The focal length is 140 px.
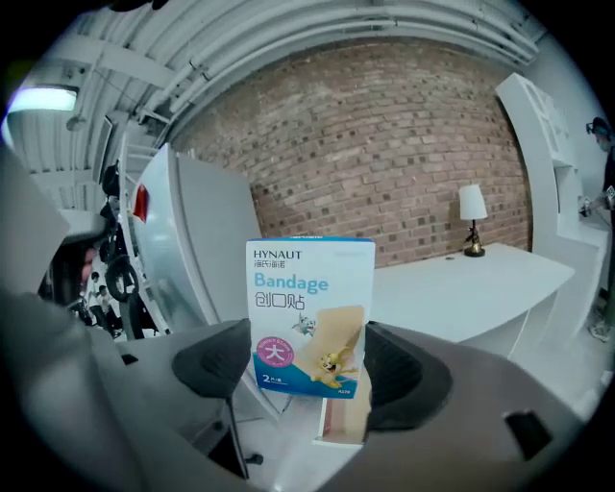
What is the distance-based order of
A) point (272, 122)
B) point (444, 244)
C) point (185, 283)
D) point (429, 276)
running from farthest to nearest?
point (272, 122) > point (444, 244) > point (429, 276) > point (185, 283)

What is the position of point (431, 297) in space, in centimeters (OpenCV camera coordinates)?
(46.3, 19.4, 43.5)

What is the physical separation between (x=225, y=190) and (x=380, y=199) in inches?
32.82

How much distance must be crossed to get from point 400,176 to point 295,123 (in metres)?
0.727

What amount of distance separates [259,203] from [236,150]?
0.467m

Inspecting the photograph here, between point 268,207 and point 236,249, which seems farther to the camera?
point 268,207

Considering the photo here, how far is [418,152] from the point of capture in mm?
643

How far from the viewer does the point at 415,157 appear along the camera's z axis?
2.147 feet

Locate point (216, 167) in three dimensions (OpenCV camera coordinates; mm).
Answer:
(-458, -389, 593)

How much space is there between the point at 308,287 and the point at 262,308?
0.030 m

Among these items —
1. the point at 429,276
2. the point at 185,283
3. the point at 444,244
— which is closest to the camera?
the point at 185,283

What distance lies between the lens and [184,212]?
1.363ft

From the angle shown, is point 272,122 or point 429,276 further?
point 272,122

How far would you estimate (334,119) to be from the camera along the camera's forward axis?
712 millimetres

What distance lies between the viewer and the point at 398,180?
0.711m

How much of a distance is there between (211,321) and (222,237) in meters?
0.348

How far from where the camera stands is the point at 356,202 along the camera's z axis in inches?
31.21

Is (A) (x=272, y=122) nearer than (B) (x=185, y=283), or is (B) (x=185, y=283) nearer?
(B) (x=185, y=283)

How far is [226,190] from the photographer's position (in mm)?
647

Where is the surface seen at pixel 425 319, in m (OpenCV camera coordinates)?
(0.364, 0.231, 0.355)

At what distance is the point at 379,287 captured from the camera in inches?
24.63

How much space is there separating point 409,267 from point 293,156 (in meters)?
0.963

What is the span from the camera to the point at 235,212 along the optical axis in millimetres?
702
